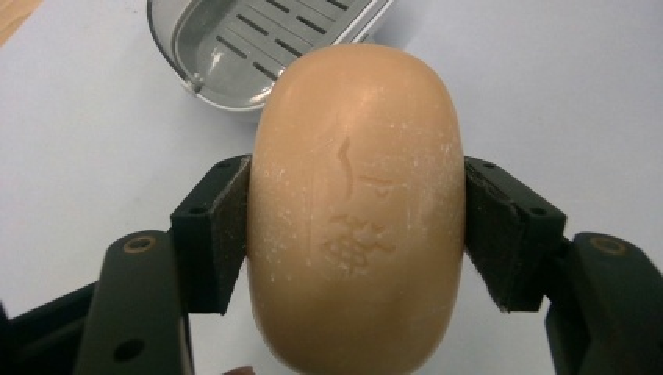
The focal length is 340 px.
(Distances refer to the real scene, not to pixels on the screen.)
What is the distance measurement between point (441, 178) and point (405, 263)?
0.024 metres

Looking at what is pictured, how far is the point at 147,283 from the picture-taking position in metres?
0.061

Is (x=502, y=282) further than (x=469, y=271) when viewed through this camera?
No

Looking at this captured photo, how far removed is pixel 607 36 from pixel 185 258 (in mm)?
256

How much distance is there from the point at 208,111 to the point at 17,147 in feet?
0.400

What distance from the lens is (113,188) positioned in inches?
8.02

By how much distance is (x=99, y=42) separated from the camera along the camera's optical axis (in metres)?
0.217

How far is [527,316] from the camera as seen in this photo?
7.27 inches

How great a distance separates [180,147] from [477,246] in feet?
0.583

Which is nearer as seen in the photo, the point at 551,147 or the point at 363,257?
the point at 363,257

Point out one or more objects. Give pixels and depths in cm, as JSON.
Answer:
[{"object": "dish", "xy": [258, 39], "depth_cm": 16.6}]

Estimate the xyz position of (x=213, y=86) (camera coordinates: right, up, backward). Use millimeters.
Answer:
(-54, 47, -158)

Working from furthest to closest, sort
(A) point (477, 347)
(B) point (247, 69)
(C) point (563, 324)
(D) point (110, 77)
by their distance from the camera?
(D) point (110, 77)
(A) point (477, 347)
(B) point (247, 69)
(C) point (563, 324)

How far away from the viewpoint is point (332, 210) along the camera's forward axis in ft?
0.264

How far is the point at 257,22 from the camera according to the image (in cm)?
16.9

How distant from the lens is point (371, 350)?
0.083 metres

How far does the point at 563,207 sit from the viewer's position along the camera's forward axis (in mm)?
191

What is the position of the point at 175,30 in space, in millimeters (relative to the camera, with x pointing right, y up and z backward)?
(-73, 74, -158)
